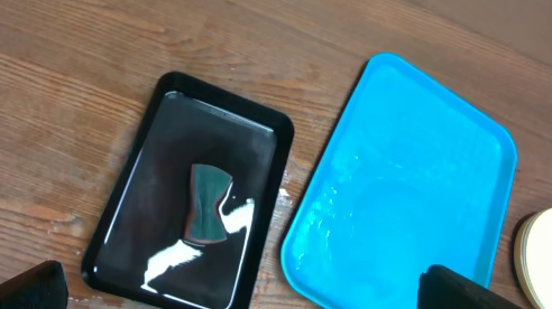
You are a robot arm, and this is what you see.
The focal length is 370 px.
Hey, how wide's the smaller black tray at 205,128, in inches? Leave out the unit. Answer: 7.6
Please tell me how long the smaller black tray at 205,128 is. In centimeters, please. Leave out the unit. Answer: 27.2
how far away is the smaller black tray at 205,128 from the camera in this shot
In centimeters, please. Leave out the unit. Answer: 48.6
